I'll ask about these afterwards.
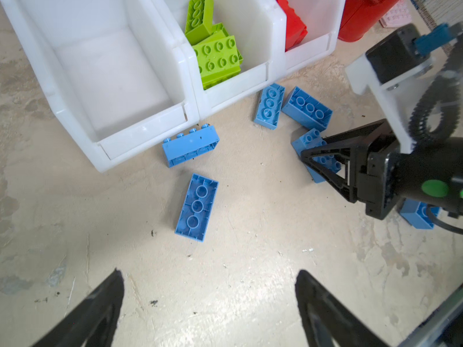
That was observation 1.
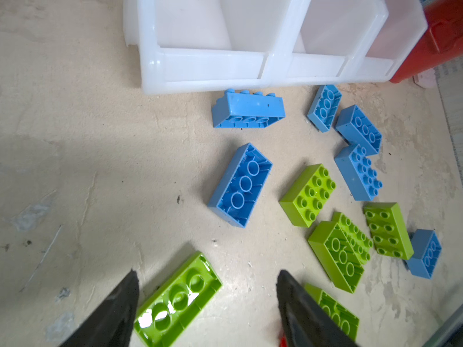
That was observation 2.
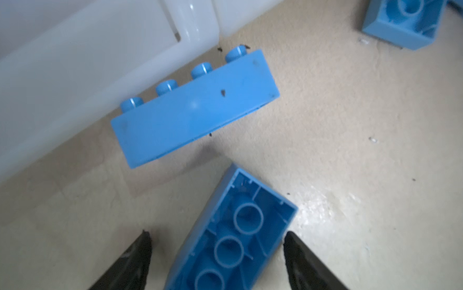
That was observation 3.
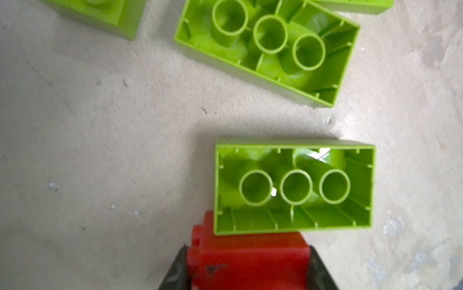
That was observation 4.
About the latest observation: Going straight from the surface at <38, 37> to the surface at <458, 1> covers 7.8 inches.
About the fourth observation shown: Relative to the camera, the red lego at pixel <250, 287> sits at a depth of 3.3 inches.
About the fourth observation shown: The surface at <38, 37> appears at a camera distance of 3.8 inches.
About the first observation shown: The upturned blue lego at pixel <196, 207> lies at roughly 8.5 inches from the camera.
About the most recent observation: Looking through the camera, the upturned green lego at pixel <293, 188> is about 3.9 inches away.
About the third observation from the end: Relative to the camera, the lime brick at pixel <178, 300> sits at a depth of 5.7 inches.
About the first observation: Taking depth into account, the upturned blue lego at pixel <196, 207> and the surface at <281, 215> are 4.5 inches apart.
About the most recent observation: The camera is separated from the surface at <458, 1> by 4.2 inches.
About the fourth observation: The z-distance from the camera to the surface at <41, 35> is 3.8 inches.
